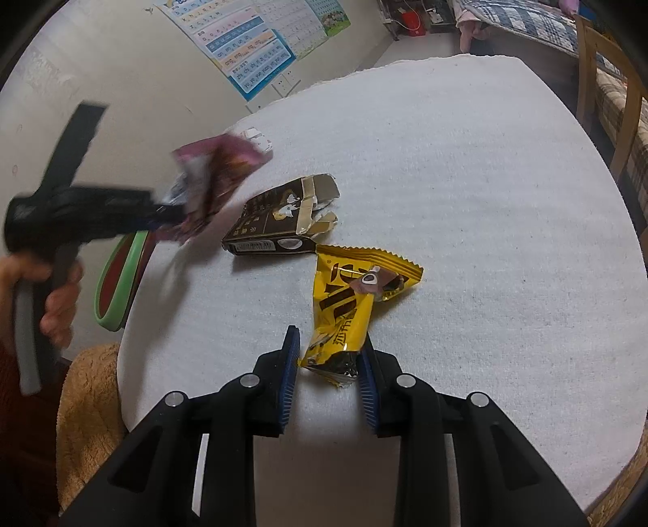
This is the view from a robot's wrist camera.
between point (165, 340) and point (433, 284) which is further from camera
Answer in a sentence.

Between point (165, 340) and point (433, 284), the one lying at greater depth is point (165, 340).

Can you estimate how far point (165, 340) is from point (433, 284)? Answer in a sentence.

Point (433, 284) and point (165, 340) sit about 24.9 cm from each other.

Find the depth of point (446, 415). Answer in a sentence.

The photo places point (446, 415) at a depth of 6.2 cm.

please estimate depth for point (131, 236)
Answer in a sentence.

The camera's distance to point (131, 236) comes out to 43.4 cm.

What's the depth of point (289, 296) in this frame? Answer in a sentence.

Point (289, 296) appears at a camera distance of 16.2 cm.

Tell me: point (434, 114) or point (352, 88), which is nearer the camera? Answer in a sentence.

Of point (434, 114) and point (352, 88), the camera is closer to point (434, 114).

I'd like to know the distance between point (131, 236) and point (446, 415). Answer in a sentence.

In the real scene, point (131, 236) and point (446, 415) are separated by 61.7 cm, point to point.

